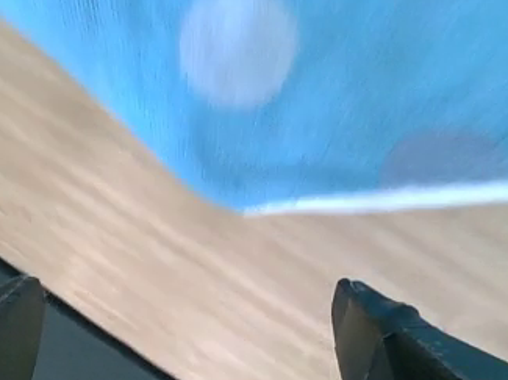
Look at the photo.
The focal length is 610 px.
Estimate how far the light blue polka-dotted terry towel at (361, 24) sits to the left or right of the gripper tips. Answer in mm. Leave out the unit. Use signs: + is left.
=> -60
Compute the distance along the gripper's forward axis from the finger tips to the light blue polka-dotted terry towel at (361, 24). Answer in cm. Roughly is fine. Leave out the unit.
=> 10
